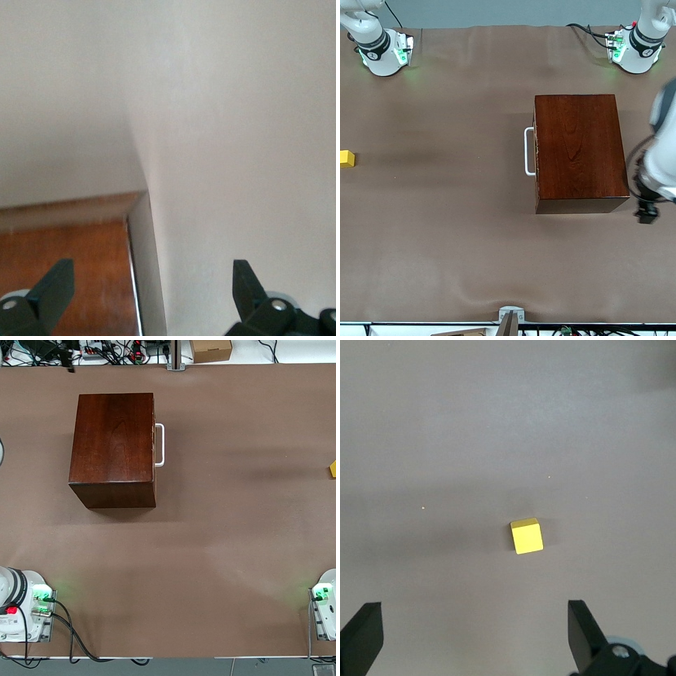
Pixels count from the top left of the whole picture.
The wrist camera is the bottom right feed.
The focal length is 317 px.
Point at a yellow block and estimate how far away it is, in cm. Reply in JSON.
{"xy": [527, 537], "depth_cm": 56.5}
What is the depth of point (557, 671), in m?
0.668
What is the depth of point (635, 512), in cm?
60.8
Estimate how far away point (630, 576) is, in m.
0.630
